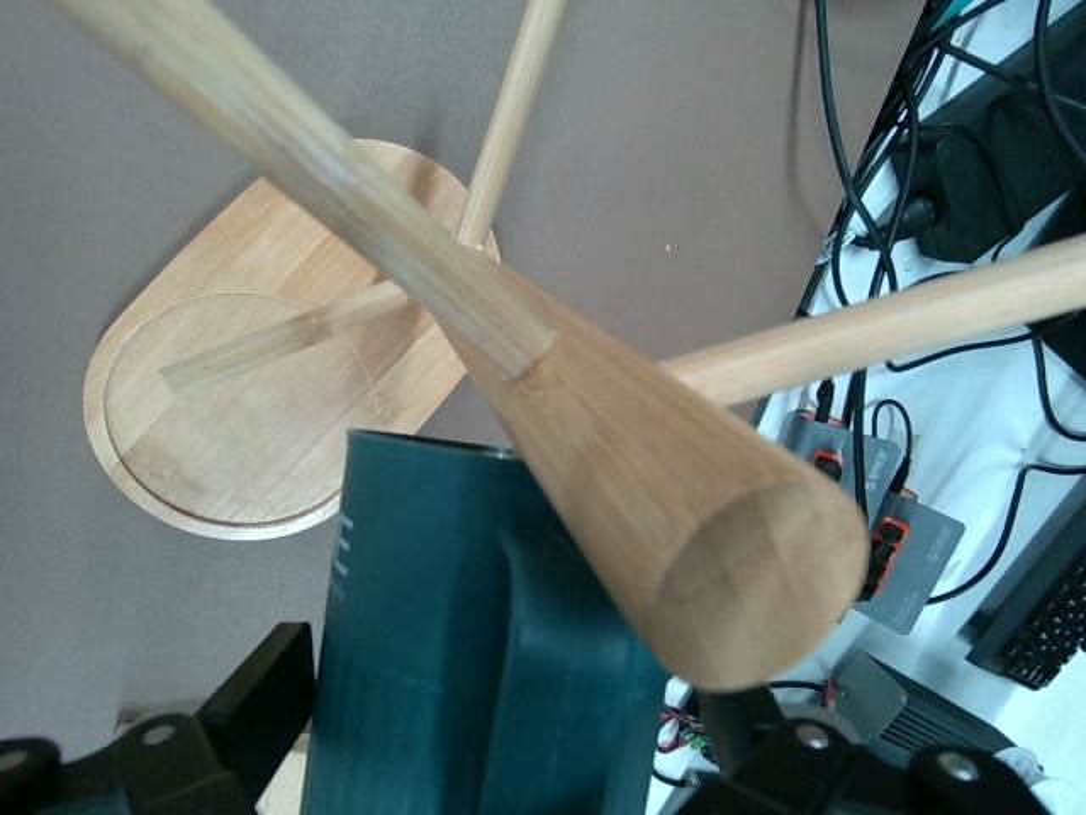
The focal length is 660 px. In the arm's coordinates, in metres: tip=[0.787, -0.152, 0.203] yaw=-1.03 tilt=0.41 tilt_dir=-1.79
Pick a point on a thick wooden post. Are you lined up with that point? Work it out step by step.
Thick wooden post: pixel (508, 323)
Going straight down, the gripper lands at: (411, 407)
Error right in the image ≈ -0.005 m (measured parallel to the ground, though from here the point appears right of the landing spot)
Error up in the image ≈ 0.095 m
Image right, in the arm's axes = (cos(yaw), sin(yaw)) = (cos(-1.03), sin(-1.03)) = (0.515, -0.857)
Image up, in the arm's axes = (-sin(yaw), cos(yaw)) = (0.857, 0.515)
Move = error right × image right + error up × image up = -0.005 × (0.515, -0.857) + 0.095 × (0.857, 0.515) = (0.079, 0.053) m
New position = tip + move = (0.787, -0.152) + (0.079, 0.053) = (0.866, -0.099) m
Distance to move = √(0.079² + 0.053²) = 0.095 m
Lined up (within 0.02 m)? 0.095 ≥ 0.02, so no
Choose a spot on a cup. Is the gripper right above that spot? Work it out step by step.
Cup: pixel (484, 637)
Going straight down, the gripper lands at: (411, 407)
Error right in the image ≈ -0.013 m (measured parallel to the ground, though from here the point appears right of the landing spot)
Error up in the image ≈ 0.048 m (measured parallel to the ground, though from here the point appears below the landing spot)
Image right, in the arm's axes = (cos(yaw), sin(yaw)) = (cos(-1.03), sin(-1.03)) = (0.515, -0.857)
Image up, in the arm's axes = (-sin(yaw), cos(yaw)) = (0.857, 0.515)
Move = error right × image right + error up × image up = -0.013 × (0.515, -0.857) + 0.048 × (0.857, 0.515) = (0.034, 0.036) m
New position = tip + move = (0.787, -0.152) + (0.034, 0.036) = (0.821, -0.116) m
Distance to move = √(0.034² + 0.036²) = 0.050 m
Lined up (within 0.02 m)? 0.050 ≥ 0.02, so no
